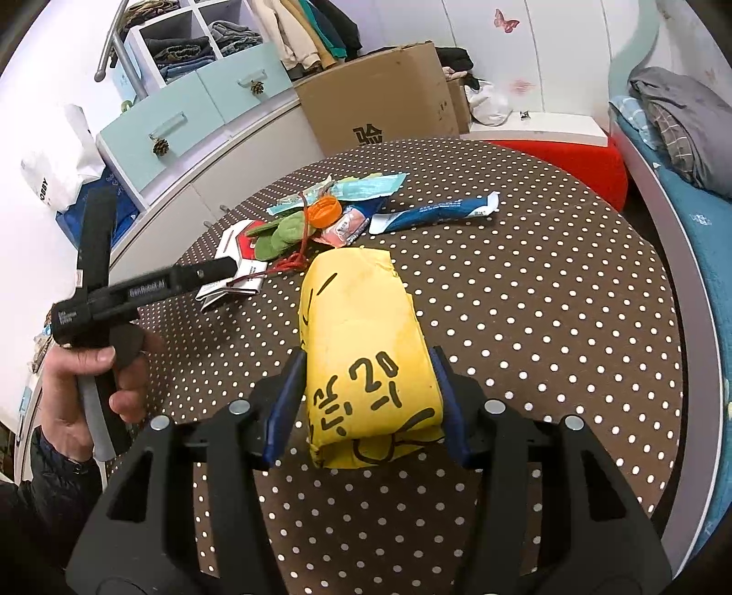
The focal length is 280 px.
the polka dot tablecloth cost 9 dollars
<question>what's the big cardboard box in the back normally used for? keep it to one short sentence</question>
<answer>it's used for storing or shipping things.</answer>
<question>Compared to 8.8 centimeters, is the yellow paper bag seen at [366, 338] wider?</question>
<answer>no</answer>
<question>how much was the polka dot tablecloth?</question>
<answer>it was 9 dollars</answer>
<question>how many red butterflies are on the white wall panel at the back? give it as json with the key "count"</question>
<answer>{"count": 1}</answer>
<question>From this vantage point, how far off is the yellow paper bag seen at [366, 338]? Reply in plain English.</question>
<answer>9.9 centimeters or so.</answer>
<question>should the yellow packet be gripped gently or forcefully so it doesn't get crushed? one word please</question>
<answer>gently</answer>
